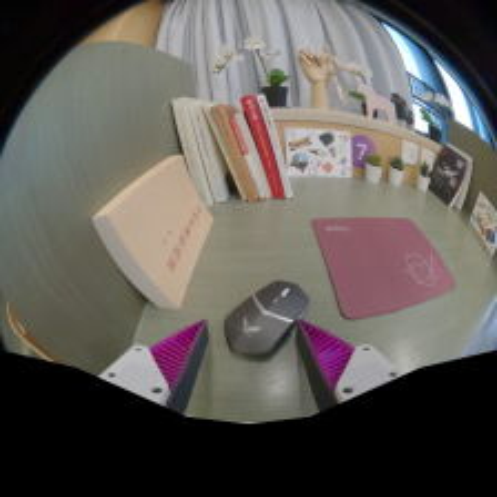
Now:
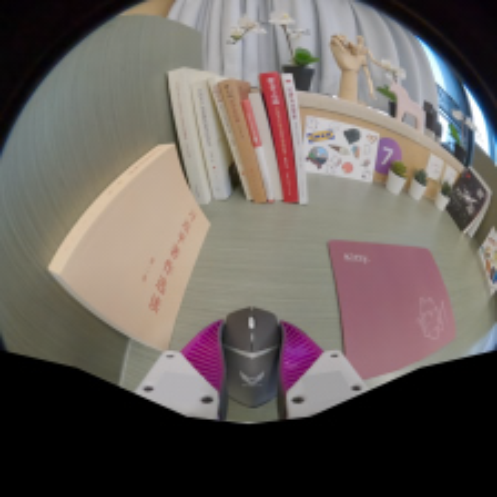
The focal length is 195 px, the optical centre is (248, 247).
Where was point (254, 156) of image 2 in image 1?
[243, 162]
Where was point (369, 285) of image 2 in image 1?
[351, 245]
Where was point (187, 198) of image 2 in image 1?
[194, 196]
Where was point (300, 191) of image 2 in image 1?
[285, 188]
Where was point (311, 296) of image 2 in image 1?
[300, 256]
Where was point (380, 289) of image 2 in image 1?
[362, 248]
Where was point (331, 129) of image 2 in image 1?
[308, 136]
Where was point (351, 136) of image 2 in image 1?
[326, 139]
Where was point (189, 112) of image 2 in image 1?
[191, 131]
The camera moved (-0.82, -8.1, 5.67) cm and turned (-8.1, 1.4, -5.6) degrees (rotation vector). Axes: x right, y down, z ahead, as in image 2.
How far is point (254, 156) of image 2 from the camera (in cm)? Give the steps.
In image 1: (243, 162)
Lens distortion: too large to triangulate
Estimated depth ≈ 29.8 cm
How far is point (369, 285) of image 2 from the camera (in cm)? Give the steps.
In image 1: (351, 245)
Lens distortion: too large to triangulate
Estimated depth ≈ 23.3 cm
